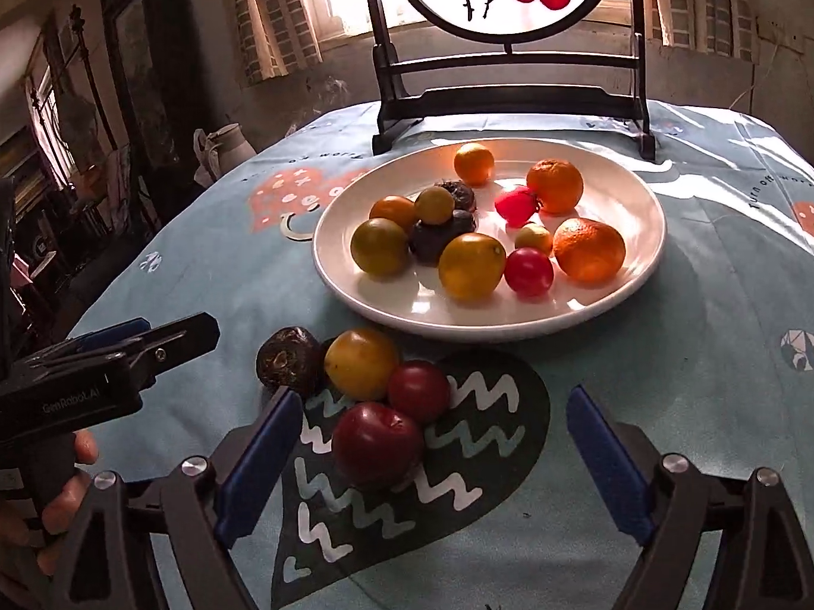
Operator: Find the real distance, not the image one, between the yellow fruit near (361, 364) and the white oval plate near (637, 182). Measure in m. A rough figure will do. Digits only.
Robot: 0.24
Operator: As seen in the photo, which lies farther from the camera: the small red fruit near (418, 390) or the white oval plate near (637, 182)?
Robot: white oval plate
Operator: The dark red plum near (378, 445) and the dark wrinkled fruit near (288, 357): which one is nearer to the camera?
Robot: dark red plum
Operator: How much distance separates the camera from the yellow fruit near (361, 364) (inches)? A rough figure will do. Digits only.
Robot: 7
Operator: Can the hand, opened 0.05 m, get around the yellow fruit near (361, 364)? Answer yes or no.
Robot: Yes
